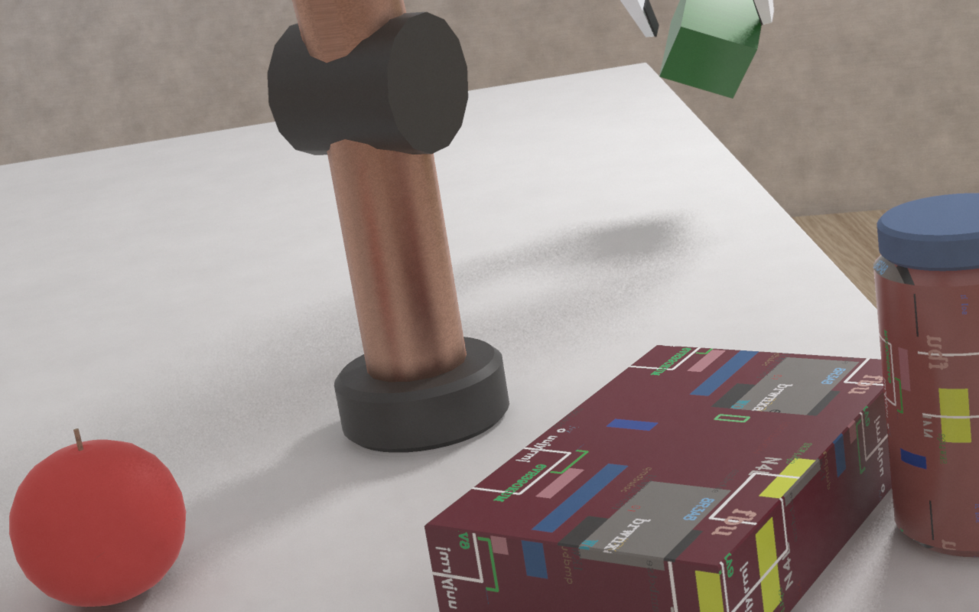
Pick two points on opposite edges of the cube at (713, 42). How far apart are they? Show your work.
True size ≈ 6.5 cm
Opposite edges: (669, 33), (755, 52)
Apparent size = sqrt((755 - 669)^2 + (52 - 33)^2) = 88 px
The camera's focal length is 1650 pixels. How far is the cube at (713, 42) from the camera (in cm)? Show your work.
Distance = focal length * true size / apparent size = 1650 * 6.5 / 88 = 121.9 cm
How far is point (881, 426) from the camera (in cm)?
75.5
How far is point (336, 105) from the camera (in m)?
0.85
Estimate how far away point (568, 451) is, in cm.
74.1
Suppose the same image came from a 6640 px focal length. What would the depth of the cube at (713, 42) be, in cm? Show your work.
Distance = focal length * true size / apparent size = 6640 * 6.5 / 88 = 490.5 cm
